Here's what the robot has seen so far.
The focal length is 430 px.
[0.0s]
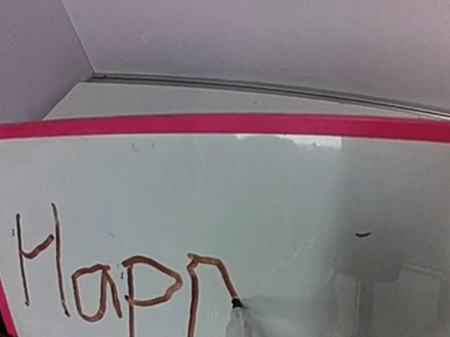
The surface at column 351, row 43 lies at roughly 0.53 meters from the camera.
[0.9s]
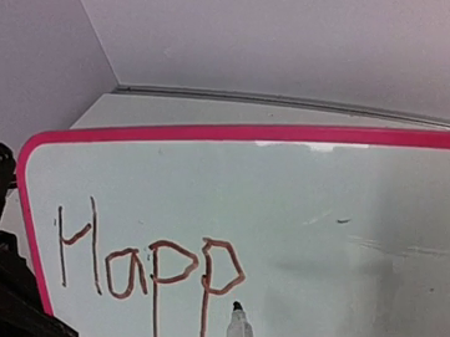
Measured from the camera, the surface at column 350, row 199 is 0.15 meters away.
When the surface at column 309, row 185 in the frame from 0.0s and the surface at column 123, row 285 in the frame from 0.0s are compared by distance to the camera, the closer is the surface at column 309, row 185 in the frame from 0.0s.
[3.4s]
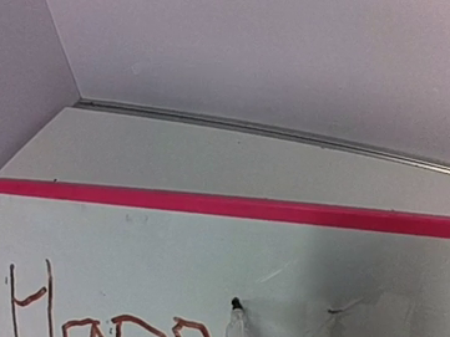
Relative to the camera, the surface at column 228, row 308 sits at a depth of 0.14 meters.
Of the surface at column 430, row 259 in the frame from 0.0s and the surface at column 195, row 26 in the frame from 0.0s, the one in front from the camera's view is the surface at column 430, row 259 in the frame from 0.0s.
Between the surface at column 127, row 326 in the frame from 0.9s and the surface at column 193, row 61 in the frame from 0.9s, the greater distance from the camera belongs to the surface at column 193, row 61 in the frame from 0.9s.
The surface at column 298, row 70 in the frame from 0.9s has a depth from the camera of 0.63 meters.
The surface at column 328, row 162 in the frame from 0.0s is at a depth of 0.12 meters.
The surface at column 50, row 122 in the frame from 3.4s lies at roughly 0.74 meters from the camera.
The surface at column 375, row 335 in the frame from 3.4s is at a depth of 0.13 meters.
